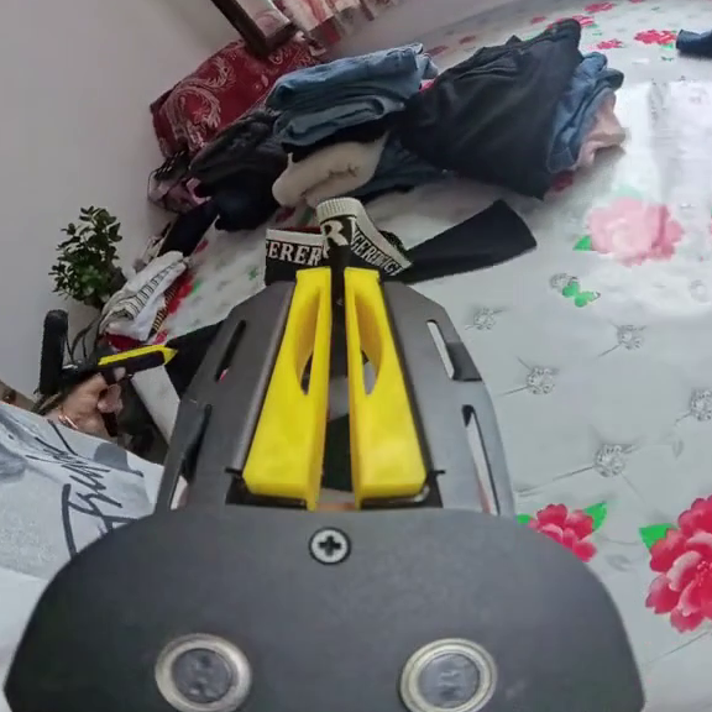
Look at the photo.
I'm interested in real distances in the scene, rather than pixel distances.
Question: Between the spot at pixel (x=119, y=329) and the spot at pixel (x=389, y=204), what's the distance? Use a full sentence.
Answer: Measured point to point, the spot at pixel (x=119, y=329) and the spot at pixel (x=389, y=204) are 1.127 m apart.

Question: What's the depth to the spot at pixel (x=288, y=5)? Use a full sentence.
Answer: The camera sees the spot at pixel (x=288, y=5) at a depth of 1.338 m.

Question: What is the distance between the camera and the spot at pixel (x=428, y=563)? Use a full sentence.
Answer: The depth of the spot at pixel (x=428, y=563) is 0.053 m.

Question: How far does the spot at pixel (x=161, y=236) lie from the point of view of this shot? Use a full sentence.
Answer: From the lens, the spot at pixel (x=161, y=236) is about 1.804 m away.

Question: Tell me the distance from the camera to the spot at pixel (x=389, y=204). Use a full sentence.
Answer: The depth of the spot at pixel (x=389, y=204) is 0.839 m.

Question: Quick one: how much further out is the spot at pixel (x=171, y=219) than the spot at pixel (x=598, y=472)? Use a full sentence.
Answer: The depth gap between the spot at pixel (x=598, y=472) and the farther spot at pixel (x=171, y=219) is 1.540 m.

